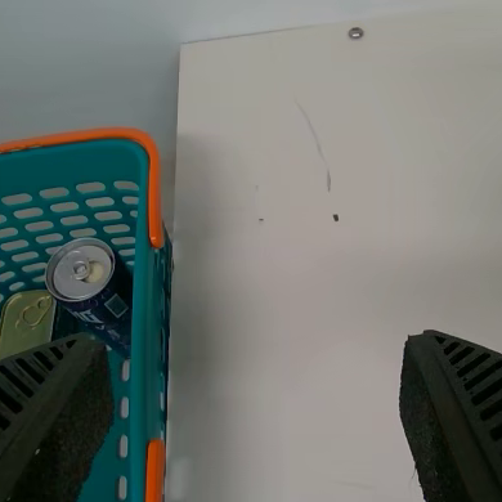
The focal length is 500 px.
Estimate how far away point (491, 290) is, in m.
0.35
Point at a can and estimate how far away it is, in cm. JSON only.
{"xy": [88, 279], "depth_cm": 37.3}
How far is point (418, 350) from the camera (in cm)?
11.1
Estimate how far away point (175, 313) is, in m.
0.37
